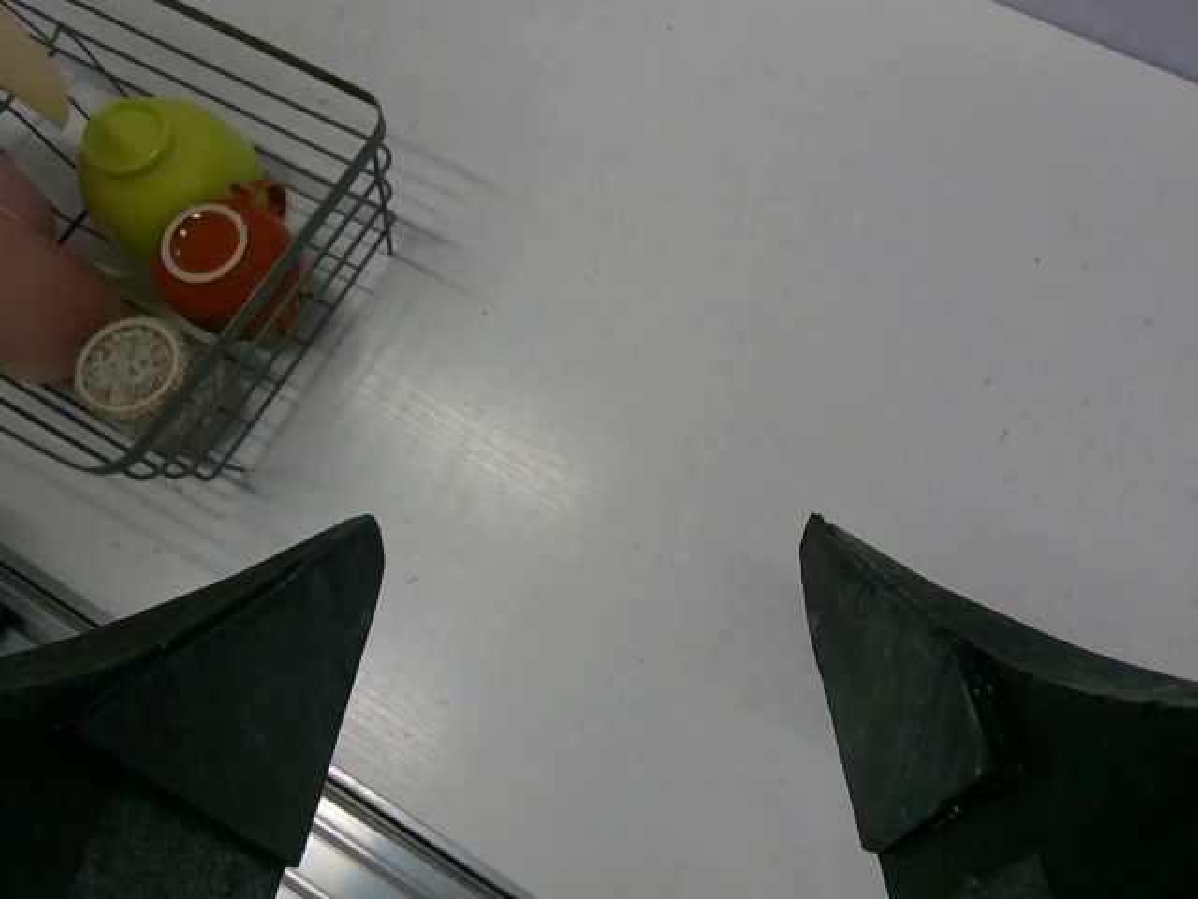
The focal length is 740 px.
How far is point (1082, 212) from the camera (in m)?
0.509
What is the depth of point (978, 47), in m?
0.549
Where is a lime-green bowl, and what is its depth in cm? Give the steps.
Position in the image: (156, 154)
Opposite edges: (90, 213), (214, 115)
Size in the image = √((214 − 90)² + (213 − 115)²) = 158 px
Actual size ≈ 9.8 cm
Depth = focal length × actual size ÷ size in the image = 740 × 9.8 ÷ 158 = 45.9 cm
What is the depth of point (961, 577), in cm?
44.1
